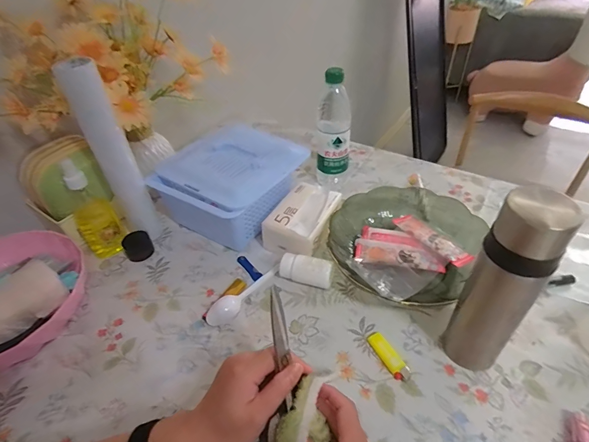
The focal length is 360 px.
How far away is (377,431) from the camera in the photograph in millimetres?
395

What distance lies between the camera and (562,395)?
1.354 ft

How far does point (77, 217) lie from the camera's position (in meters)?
0.587

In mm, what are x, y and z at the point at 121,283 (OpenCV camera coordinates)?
(-280, 101, 574)

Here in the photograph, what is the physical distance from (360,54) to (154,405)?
155.5 centimetres

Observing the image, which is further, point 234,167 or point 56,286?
point 234,167

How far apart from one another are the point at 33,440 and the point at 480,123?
2.652 metres

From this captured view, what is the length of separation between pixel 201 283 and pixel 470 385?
1.305 feet

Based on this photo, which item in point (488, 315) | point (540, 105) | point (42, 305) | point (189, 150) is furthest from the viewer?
point (540, 105)

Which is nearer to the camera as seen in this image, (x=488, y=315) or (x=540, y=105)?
(x=488, y=315)

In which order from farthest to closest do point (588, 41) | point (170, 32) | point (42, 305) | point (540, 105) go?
point (588, 41), point (540, 105), point (170, 32), point (42, 305)

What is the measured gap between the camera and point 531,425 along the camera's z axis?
391 mm

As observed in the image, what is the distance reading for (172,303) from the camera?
1.773 ft

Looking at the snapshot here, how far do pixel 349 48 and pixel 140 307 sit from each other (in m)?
1.386

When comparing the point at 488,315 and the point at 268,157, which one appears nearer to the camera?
the point at 488,315

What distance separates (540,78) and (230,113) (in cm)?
200.9

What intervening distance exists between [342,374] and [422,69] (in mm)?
1821

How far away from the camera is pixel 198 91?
623 millimetres

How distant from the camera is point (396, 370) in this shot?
0.438 m

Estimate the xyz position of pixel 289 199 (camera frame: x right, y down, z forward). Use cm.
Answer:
(-0.8, -3.6, 59.6)

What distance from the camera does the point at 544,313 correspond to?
19.60 inches

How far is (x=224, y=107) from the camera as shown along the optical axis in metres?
1.099

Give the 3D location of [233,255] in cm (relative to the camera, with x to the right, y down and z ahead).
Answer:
(-10.4, 5.8, 60.3)
